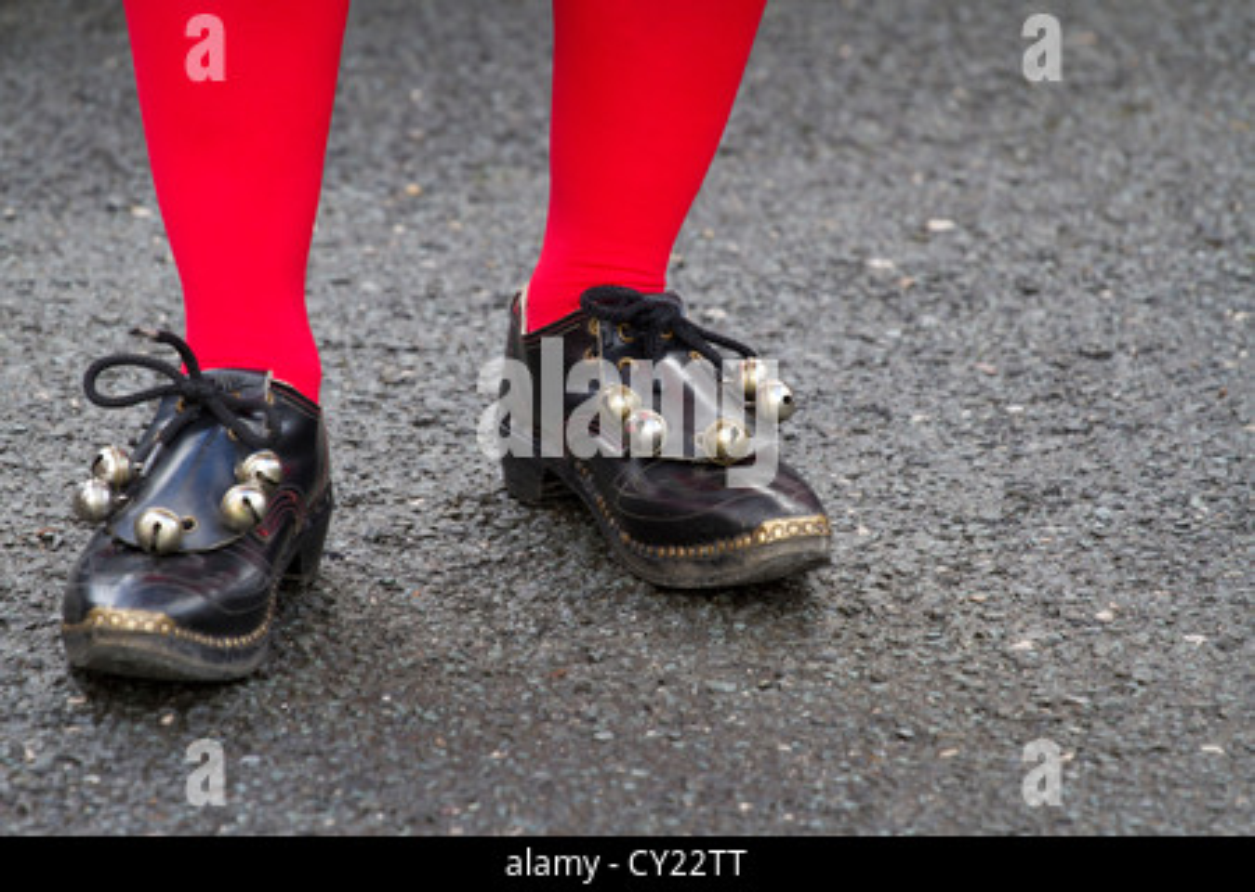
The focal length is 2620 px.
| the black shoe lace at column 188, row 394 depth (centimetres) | 129.7 |
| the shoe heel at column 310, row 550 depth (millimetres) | 1358 |
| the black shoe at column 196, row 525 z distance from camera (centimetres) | 127.3 |
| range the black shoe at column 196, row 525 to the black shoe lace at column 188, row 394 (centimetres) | 6.9 |
